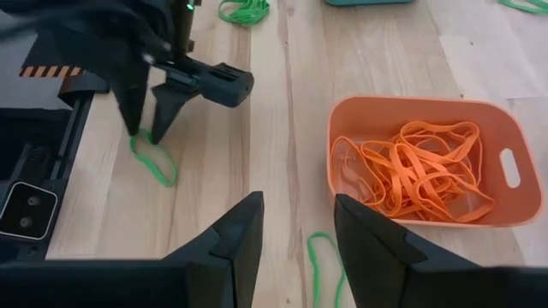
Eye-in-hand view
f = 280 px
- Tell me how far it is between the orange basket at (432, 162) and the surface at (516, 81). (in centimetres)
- 18.5 centimetres
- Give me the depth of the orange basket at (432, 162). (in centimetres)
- 23.0 centimetres
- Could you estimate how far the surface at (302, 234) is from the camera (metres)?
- 0.247 metres
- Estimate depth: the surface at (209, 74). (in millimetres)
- 226 millimetres
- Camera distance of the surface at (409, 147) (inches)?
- 9.4 inches
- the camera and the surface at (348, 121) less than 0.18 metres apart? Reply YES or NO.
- NO
